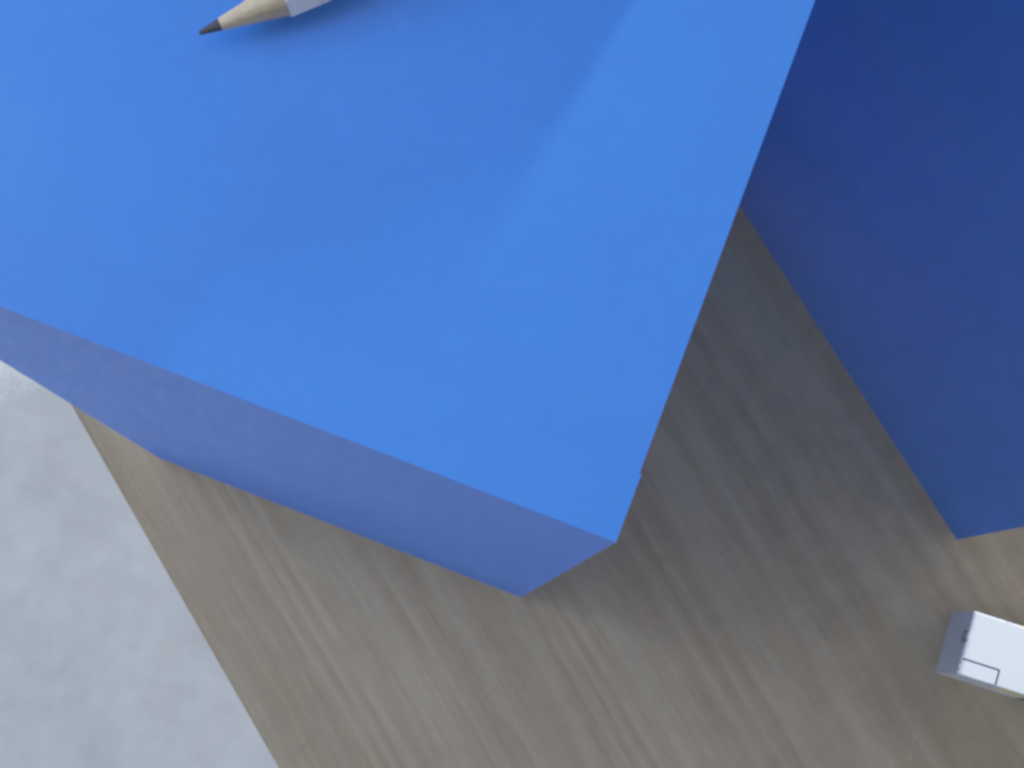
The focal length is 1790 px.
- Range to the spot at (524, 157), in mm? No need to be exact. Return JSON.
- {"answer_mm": 448}
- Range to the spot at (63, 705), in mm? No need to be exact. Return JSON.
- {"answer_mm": 1894}
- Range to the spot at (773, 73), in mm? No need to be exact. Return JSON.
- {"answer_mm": 453}
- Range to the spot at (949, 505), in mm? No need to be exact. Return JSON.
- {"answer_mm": 1016}
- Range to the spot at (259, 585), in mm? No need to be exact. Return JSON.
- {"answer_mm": 1026}
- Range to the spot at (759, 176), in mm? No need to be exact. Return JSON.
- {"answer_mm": 995}
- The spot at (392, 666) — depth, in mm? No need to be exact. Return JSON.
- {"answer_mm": 1022}
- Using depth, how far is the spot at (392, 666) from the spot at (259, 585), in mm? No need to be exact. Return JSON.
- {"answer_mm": 89}
